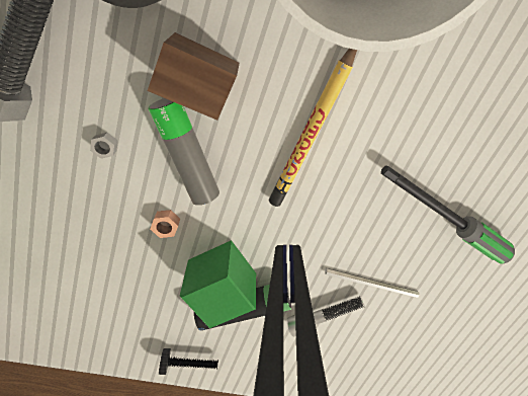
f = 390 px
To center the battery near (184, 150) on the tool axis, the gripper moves 6 centimetres to the left and 0 centimetres up.
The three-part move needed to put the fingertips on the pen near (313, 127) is 2 centimetres to the right, 1 centimetre up and 9 centimetres forward.
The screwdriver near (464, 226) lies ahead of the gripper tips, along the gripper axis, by 10 centimetres.
